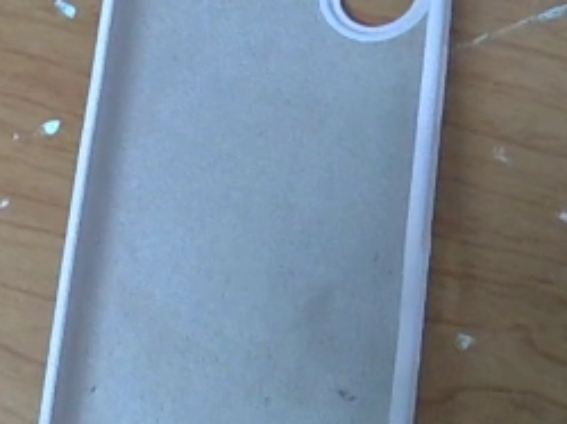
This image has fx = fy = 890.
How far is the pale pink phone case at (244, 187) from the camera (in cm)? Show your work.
Actual span ≈ 7.7 cm
Endpoints: (74, 169), (431, 207)
Span in pixels = √((431 − 74)² + (207 − 169)²) = 359 px
Distance = focal length × actual span ÷ span in pixels = 890 × 7.7 ÷ 359 = 19.1 cm
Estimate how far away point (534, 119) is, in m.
0.17
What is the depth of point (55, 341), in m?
0.19
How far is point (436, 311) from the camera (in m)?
0.17
